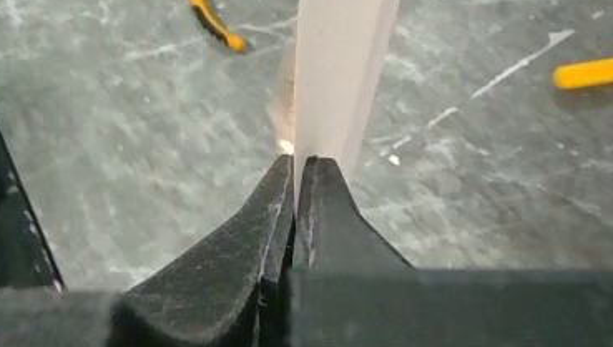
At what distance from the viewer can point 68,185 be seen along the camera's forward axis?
58.1 centimetres

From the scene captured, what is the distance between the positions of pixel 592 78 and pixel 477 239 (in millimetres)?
145

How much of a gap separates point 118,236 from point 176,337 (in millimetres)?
531

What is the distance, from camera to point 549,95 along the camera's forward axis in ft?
1.764

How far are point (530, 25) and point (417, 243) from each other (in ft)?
0.650

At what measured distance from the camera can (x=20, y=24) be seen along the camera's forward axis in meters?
0.643

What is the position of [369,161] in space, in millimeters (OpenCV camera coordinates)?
(48, -10, 544)

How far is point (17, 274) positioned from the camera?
0.560 metres

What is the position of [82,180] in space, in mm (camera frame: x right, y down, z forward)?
(-176, 4, 580)

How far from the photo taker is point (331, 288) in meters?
0.036

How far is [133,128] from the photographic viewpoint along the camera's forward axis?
1.929 ft

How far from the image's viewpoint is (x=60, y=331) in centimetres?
3.5

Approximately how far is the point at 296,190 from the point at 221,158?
17.48 inches

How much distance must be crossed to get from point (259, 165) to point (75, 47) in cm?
20.5

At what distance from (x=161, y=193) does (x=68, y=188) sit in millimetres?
78

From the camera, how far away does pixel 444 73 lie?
55.8 cm

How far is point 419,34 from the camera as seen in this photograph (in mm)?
573

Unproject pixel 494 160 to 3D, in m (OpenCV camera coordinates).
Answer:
(0.138, -0.010, 0.529)
